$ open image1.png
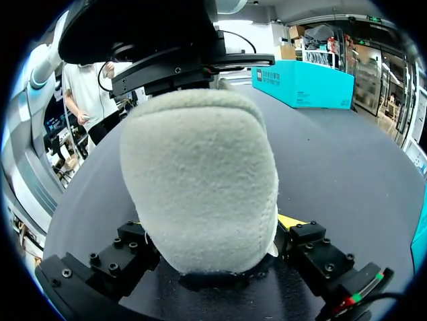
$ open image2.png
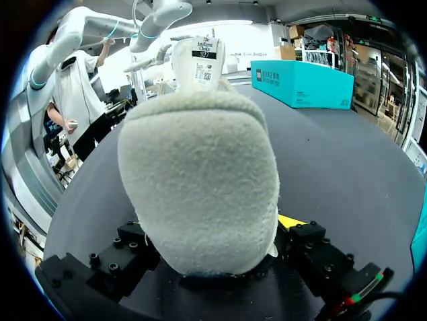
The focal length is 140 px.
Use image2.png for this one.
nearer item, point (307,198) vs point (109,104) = point (307,198)
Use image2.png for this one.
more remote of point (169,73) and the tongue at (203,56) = point (169,73)
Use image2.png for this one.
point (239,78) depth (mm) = 1095
